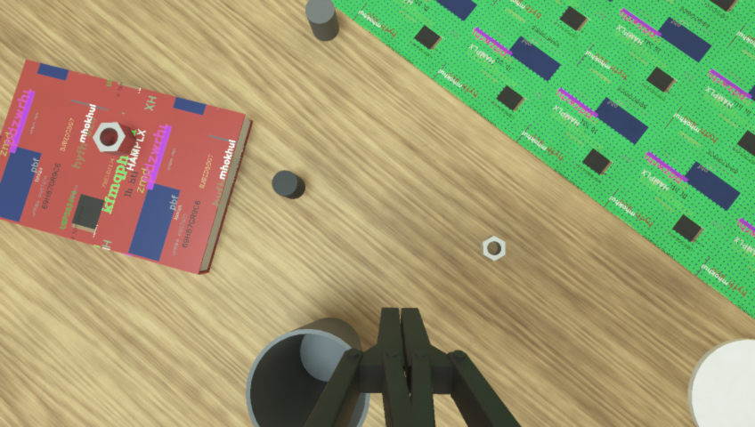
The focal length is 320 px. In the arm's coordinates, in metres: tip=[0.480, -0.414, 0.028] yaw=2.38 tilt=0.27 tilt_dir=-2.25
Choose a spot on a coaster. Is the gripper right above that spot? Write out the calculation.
Coaster: pixel (724, 386)
Spot straight below the gripper: (395, 282)
Error right in the picture ~ 0.283 m
Error up in the picture ~ -0.084 m
Picture right, in the arm's axes = (cos(yaw), sin(yaw)) = (cos(2.38), sin(2.38)) = (-0.724, 0.690)
Picture up, in the arm's axes = (-sin(yaw), cos(yaw)) = (-0.690, -0.724)
Move = error right * picture right + error up * picture up = 0.283 * (-0.724, 0.690) + (-0.084) * (-0.690, -0.724) = (-0.147, 0.256) m
New position = tip + move = (0.480, -0.414) + (-0.147, 0.256) = (0.333, -0.158) m
Length of the move = sqrt((-0.147)**2 + 0.256**2) = 0.295 m
Lined up (within 0.02 m)? 0.295 >= 0.02, so no
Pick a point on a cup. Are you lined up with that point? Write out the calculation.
Cup: pixel (299, 374)
Spot straight below the gripper: (395, 282)
Error right in the picture ~ -0.082 m
Error up in the picture ~ -0.077 m
Picture right, in the arm's axes = (cos(yaw), sin(yaw)) = (cos(2.38), sin(2.38)) = (-0.724, 0.690)
Picture up, in the arm's axes = (-sin(yaw), cos(yaw)) = (-0.690, -0.724)
Move = error right * picture right + error up * picture up = -0.082 * (-0.724, 0.690) + (-0.077) * (-0.690, -0.724) = (0.112, -0.001) m
New position = tip + move = (0.480, -0.414) + (0.112, -0.001) = (0.592, -0.415) m
Length of the move = sqrt(0.112**2 + (-0.001)**2) = 0.112 m
Lined up (within 0.02 m)? 0.112 >= 0.02, so no
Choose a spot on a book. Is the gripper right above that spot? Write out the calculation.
Book: pixel (119, 192)
Spot straight below the gripper: (395, 282)
Error right in the picture ~ -0.251 m
Error up in the picture ~ 0.080 m
Picture right, in the arm's axes = (cos(yaw), sin(yaw)) = (cos(2.38), sin(2.38)) = (-0.724, 0.690)
Picture up, in the arm's axes = (-sin(yaw), cos(yaw)) = (-0.690, -0.724)
Move = error right * picture right + error up * picture up = -0.251 * (-0.724, 0.690) + 0.080 * (-0.690, -0.724) = (0.127, -0.231) m
New position = tip + move = (0.480, -0.414) + (0.127, -0.231) = (0.607, -0.645) m
Length of the move = sqrt(0.127**2 + (-0.231)**2) = 0.264 m
Lined up (within 0.02 m)? 0.264 >= 0.02, so no
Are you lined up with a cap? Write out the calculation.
Cap: pixel (288, 184)
Spot straight below the gripper: (395, 282)
Error right in the picture ~ -0.092 m
Error up in the picture ~ 0.086 m
Picture right, in the arm's axes = (cos(yaw), sin(yaw)) = (cos(2.38), sin(2.38)) = (-0.724, 0.690)
Picture up, in the arm's axes = (-sin(yaw), cos(yaw)) = (-0.690, -0.724)
Move = error right * picture right + error up * picture up = -0.092 * (-0.724, 0.690) + 0.086 * (-0.690, -0.724) = (0.007, -0.126) m
New position = tip + move = (0.480, -0.414) + (0.007, -0.126) = (0.487, -0.540) m
Length of the move = sqrt(0.007**2 + (-0.126)**2) = 0.126 m
Lined up (within 0.02 m)? 0.126 >= 0.02, so no
